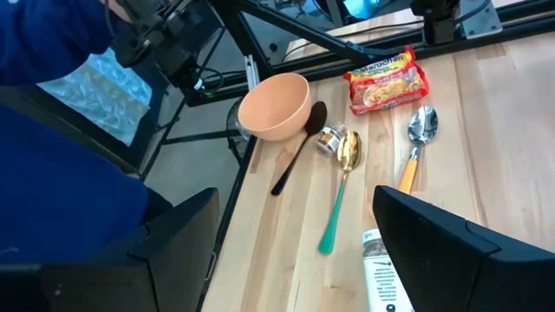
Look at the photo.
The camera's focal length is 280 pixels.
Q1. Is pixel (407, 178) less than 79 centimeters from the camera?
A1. yep

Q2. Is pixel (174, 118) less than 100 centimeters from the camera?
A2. nope

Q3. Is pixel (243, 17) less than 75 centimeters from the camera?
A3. yep

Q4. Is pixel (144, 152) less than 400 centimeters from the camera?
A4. yep

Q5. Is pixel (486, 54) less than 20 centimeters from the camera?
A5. nope

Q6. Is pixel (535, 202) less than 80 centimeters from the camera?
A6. yep

